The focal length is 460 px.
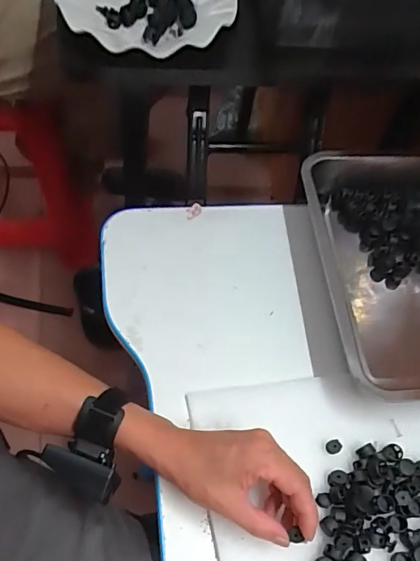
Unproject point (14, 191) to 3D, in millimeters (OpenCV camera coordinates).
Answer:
(-607, -241, 1484)

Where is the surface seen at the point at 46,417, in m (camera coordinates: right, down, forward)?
(-0.142, 0.119, 0.367)

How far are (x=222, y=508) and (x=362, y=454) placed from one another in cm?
15.8

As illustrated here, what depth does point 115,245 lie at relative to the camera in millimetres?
550

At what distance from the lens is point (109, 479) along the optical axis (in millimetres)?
359

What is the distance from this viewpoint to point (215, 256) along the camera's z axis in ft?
1.812

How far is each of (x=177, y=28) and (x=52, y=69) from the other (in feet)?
1.215

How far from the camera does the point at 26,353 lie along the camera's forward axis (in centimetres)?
37.5

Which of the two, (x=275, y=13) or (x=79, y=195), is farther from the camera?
(x=79, y=195)

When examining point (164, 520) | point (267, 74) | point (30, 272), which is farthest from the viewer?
point (30, 272)

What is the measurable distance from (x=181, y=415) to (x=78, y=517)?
0.472 ft

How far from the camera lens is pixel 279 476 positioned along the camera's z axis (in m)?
0.333

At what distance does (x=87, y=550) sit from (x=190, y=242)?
356mm

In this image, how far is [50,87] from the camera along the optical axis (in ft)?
2.928

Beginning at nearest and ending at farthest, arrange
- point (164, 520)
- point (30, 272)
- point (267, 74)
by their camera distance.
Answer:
point (164, 520)
point (267, 74)
point (30, 272)

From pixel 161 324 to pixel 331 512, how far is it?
0.251 m

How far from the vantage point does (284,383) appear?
465 mm

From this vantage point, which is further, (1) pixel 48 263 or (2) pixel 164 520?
(1) pixel 48 263

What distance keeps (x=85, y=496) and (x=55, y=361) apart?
0.532 ft

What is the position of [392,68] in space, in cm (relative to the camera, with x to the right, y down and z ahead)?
(19.5, -21.1, 61.9)

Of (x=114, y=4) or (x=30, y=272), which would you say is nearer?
(x=114, y=4)

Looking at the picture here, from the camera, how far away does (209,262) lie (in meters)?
0.548

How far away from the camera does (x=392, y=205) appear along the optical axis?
614mm
